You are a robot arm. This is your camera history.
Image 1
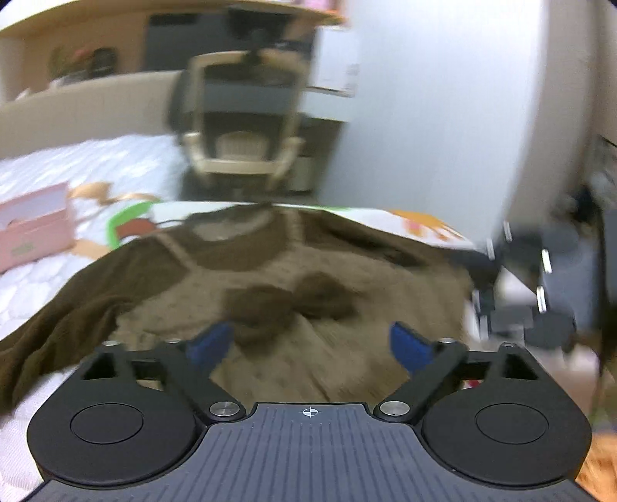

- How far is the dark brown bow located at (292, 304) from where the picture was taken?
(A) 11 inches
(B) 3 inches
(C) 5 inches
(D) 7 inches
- (A) 11 inches
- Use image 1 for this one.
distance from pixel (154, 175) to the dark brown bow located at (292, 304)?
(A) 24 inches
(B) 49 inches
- (A) 24 inches
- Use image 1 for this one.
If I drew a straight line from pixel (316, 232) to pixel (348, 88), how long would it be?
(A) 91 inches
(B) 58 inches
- (B) 58 inches
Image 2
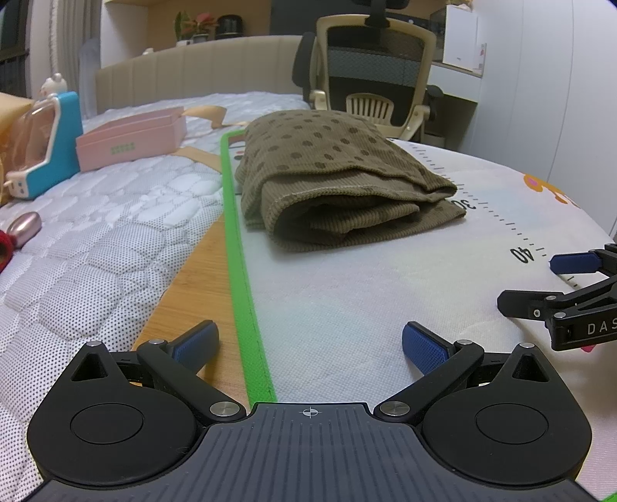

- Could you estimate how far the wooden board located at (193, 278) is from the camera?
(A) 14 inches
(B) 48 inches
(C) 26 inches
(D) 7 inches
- (D) 7 inches
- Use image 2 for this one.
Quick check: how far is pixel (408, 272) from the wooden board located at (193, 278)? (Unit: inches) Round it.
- 6 inches
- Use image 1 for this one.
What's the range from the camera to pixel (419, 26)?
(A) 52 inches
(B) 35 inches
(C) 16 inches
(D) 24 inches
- (B) 35 inches
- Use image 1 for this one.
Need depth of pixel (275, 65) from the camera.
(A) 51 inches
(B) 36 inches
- (B) 36 inches
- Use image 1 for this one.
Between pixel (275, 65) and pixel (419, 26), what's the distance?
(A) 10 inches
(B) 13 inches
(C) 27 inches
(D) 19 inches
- (C) 27 inches
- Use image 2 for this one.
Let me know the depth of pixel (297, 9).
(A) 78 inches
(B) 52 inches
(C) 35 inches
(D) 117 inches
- (B) 52 inches
